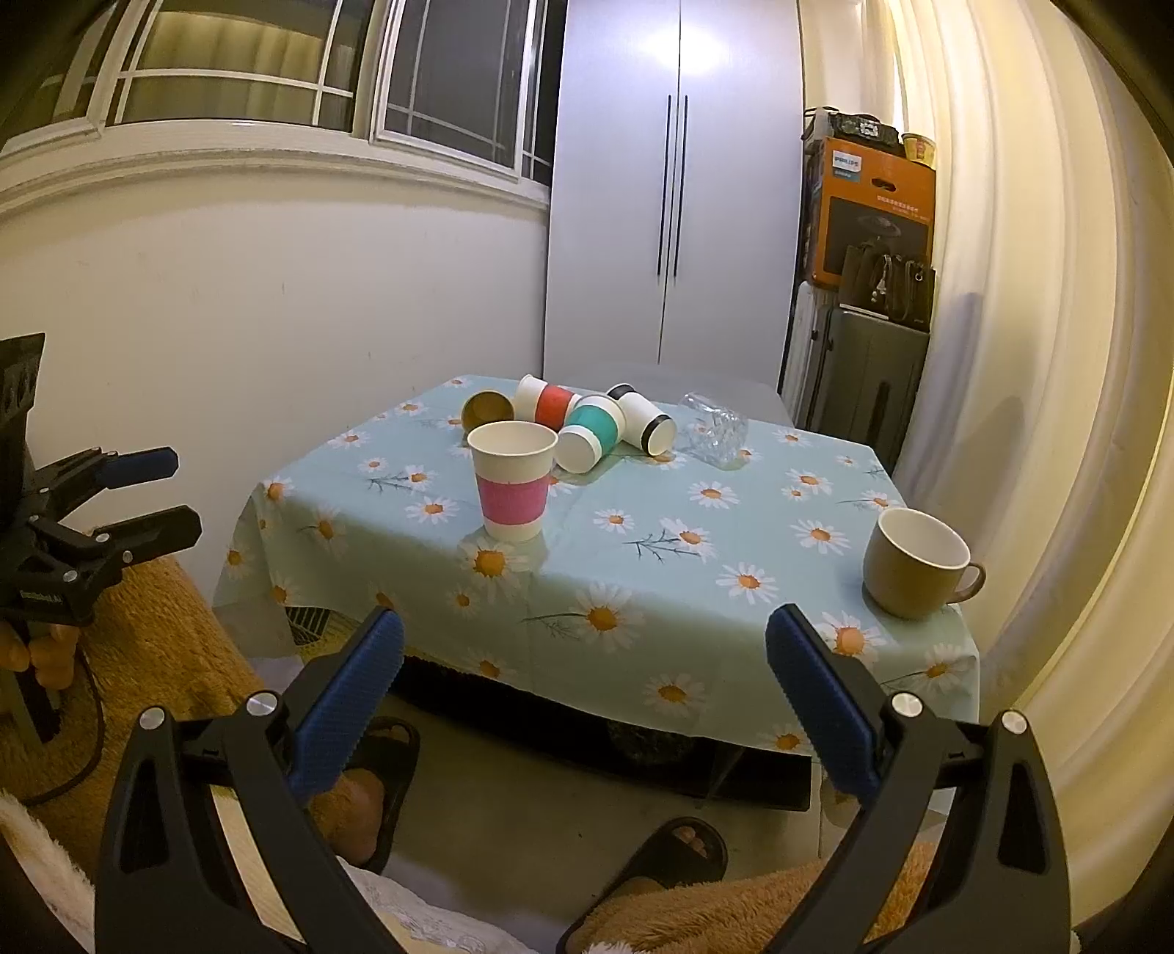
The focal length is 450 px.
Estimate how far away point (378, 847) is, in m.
0.406
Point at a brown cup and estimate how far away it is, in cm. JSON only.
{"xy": [915, 561], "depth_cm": 27.9}
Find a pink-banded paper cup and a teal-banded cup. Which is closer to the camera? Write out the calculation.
Pink-banded paper cup: at (511, 452), depth ≈ 37.6 cm
Teal-banded cup: at (593, 428), depth ≈ 50.9 cm
Compare the depths: 37.6 < 50.9
Answer: pink-banded paper cup
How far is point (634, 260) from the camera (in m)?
1.628
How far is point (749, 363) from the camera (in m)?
1.674
